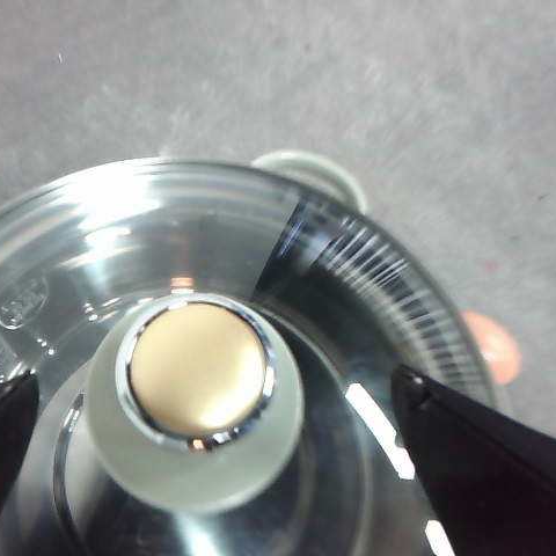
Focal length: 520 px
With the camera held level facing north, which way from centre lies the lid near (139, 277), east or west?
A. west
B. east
A. west

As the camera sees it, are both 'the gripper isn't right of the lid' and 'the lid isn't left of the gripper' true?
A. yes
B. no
B. no

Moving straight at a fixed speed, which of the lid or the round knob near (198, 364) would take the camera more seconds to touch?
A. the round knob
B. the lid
B. the lid

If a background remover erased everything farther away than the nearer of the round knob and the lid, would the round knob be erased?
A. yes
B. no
B. no

